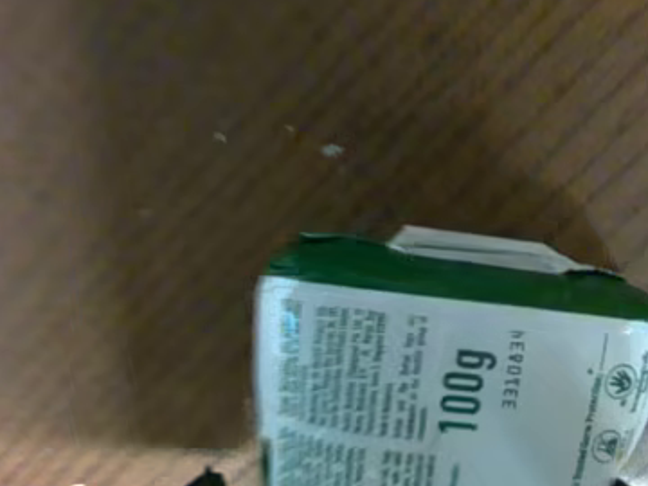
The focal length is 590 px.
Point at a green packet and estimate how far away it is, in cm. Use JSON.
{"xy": [463, 355], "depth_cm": 6.9}
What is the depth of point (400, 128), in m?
0.093
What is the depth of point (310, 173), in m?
0.095
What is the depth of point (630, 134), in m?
0.091
